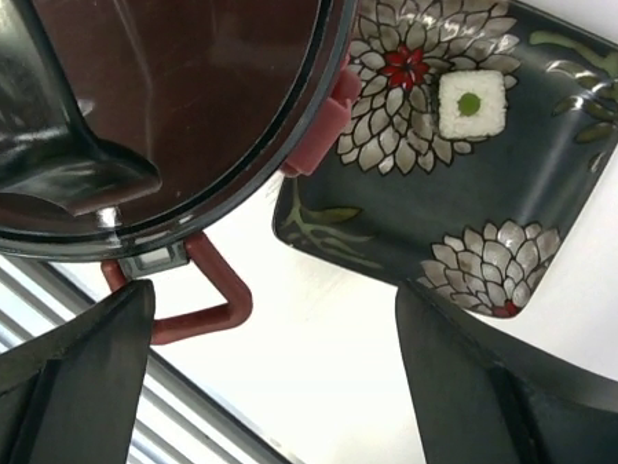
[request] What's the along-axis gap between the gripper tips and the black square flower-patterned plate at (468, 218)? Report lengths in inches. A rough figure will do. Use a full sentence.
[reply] The forward offset of the black square flower-patterned plate from the gripper's fingertips along the tool axis is 6 inches.
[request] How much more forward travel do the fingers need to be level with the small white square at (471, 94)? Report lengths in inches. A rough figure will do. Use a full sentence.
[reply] In the gripper's forward direction, the gap from the tips to the small white square at (471, 94) measures 7 inches.
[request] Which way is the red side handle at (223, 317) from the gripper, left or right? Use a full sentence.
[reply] To bring the tool in line with the red side handle at (223, 317), nudge it left.
